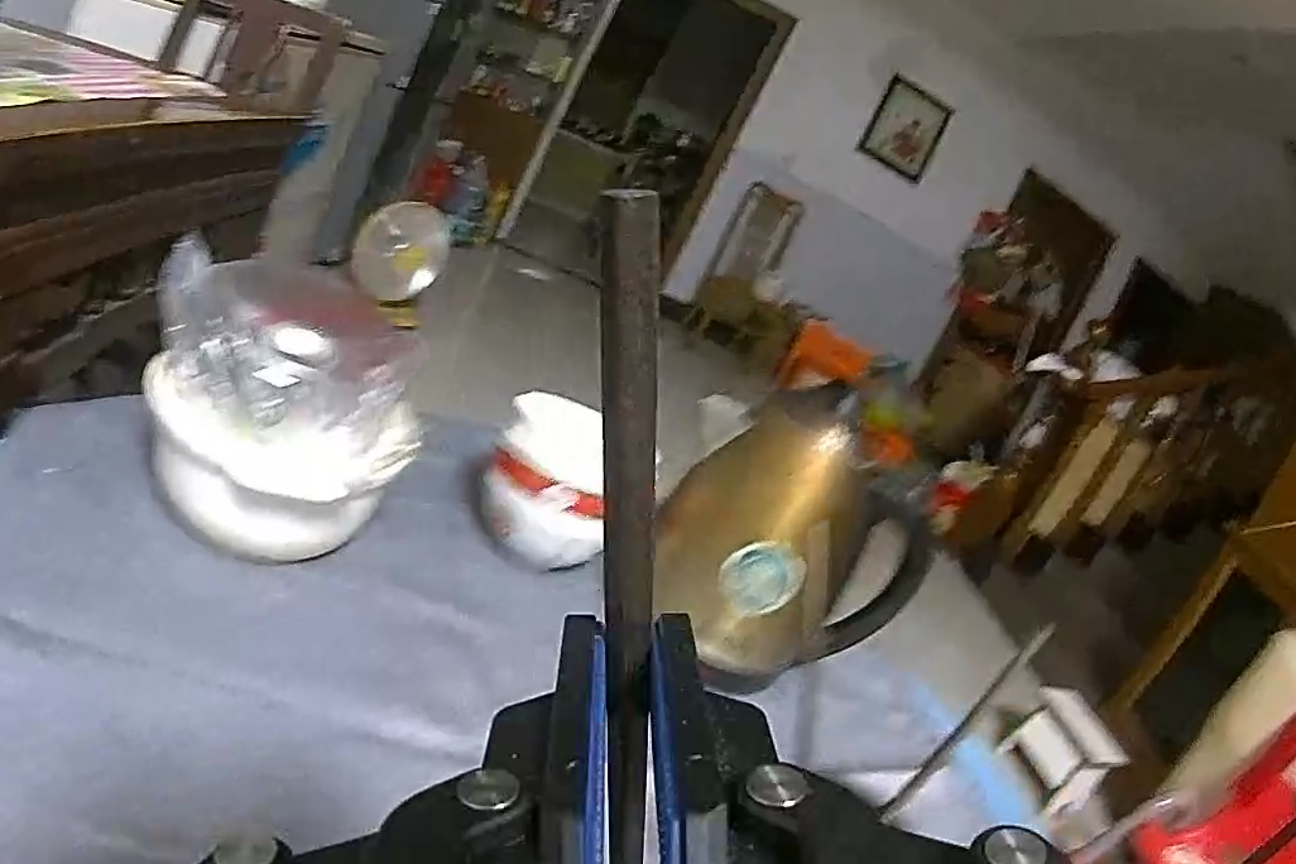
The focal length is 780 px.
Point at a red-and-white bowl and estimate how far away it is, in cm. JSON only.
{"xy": [546, 499], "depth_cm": 54.4}
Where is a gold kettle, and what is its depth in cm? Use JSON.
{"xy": [767, 569], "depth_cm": 52.0}
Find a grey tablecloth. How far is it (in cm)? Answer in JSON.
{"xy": [110, 708], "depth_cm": 30.1}
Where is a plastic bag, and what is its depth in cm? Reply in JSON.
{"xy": [289, 354], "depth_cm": 39.4}
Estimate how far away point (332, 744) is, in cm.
35.8
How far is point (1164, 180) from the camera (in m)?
4.418
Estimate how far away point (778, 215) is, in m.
4.534
